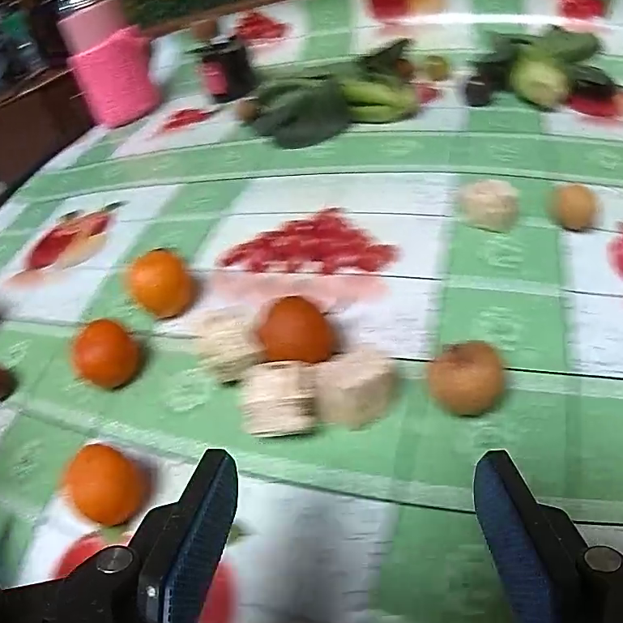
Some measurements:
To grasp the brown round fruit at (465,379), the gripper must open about 27 mm.
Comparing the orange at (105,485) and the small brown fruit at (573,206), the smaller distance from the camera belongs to the orange.
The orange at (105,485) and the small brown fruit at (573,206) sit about 239 mm from each other.
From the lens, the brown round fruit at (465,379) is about 163 mm away.
